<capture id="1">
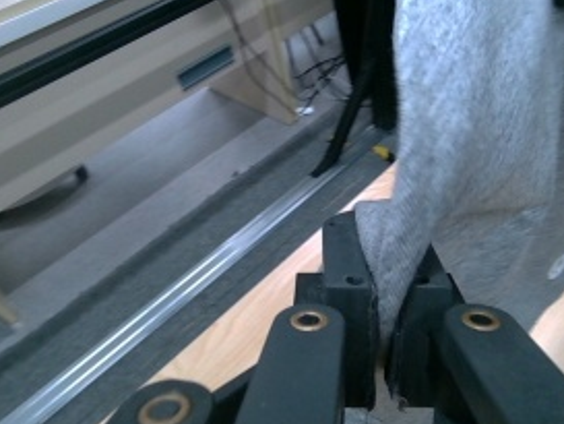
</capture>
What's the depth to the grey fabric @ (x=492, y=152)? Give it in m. 0.09 meters.
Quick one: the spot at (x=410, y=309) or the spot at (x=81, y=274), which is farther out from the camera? The spot at (x=81, y=274).
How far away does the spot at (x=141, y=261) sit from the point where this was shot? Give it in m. 1.43 meters.
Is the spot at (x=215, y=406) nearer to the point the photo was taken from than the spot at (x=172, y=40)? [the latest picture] Yep.
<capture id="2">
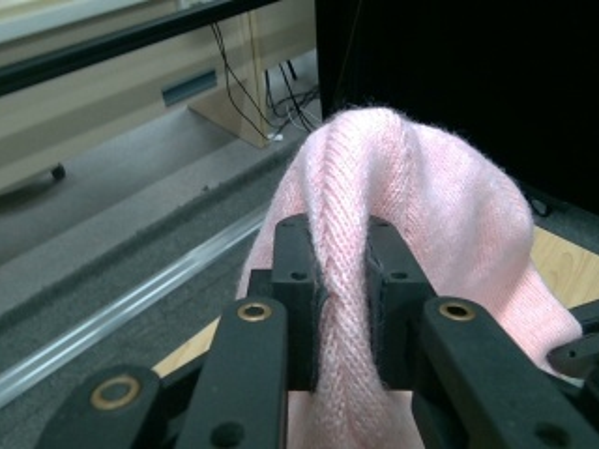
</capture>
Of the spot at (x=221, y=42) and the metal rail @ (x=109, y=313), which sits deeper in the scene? The spot at (x=221, y=42).
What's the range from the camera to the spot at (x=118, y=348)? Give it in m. 1.10 meters.
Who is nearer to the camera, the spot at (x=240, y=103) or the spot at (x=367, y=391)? The spot at (x=367, y=391).
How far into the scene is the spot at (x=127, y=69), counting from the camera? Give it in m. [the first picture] 1.30 meters.
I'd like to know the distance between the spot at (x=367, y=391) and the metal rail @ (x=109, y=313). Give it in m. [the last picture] 1.24 meters.
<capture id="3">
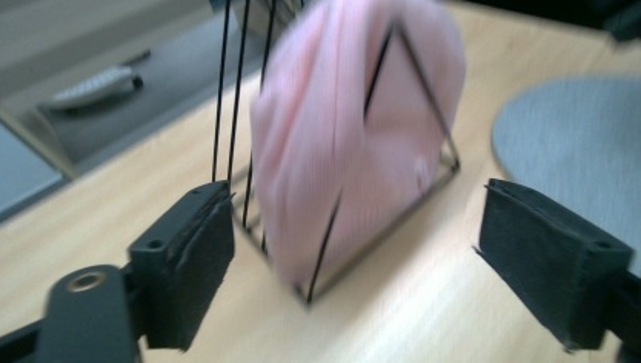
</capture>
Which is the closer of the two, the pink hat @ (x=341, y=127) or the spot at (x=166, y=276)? The spot at (x=166, y=276).
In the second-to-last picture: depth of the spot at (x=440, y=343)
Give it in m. 0.06 meters.
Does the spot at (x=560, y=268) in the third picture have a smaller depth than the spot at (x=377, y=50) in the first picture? Yep.
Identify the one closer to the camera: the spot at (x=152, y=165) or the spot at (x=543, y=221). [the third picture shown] The spot at (x=543, y=221).
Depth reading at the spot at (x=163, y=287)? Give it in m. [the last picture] 0.07 meters.
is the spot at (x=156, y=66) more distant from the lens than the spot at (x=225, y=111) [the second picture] Nope.
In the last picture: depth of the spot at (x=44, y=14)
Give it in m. 0.99 meters.
